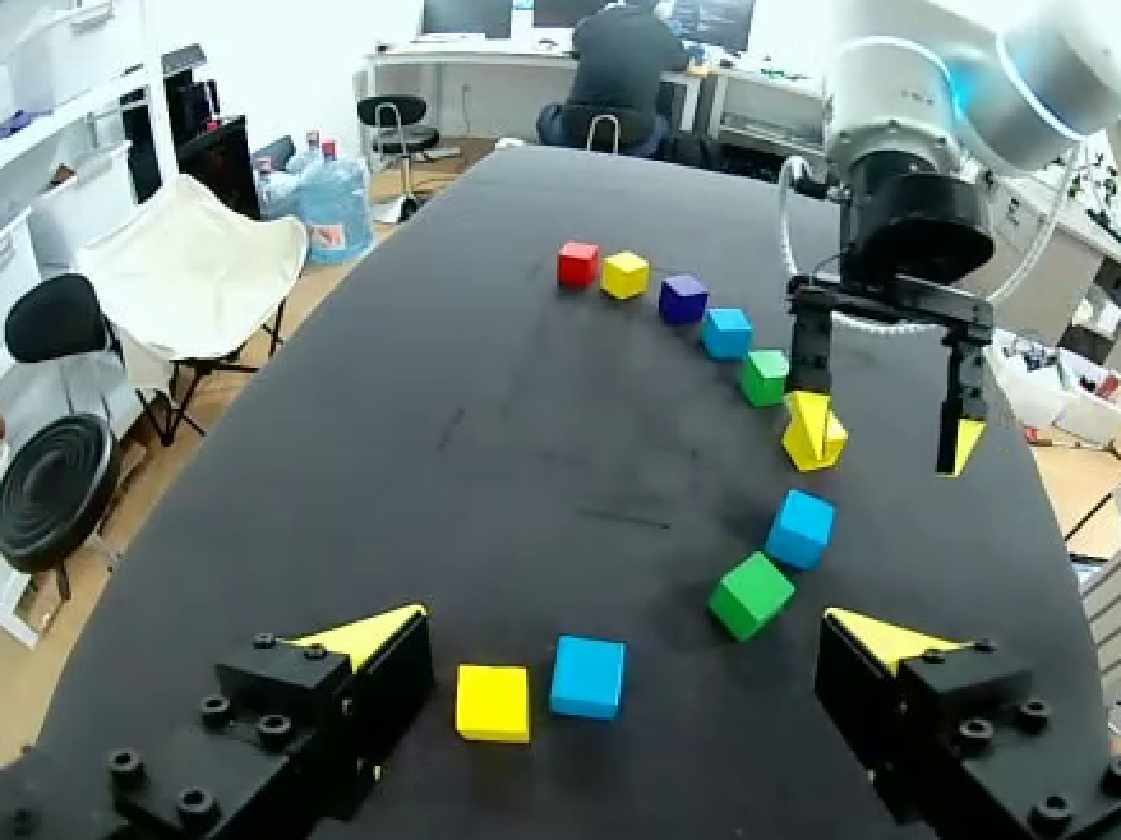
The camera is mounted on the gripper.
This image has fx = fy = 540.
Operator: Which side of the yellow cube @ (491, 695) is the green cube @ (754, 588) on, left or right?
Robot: Right.
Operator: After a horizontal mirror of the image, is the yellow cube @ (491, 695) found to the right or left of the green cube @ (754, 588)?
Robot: Right.
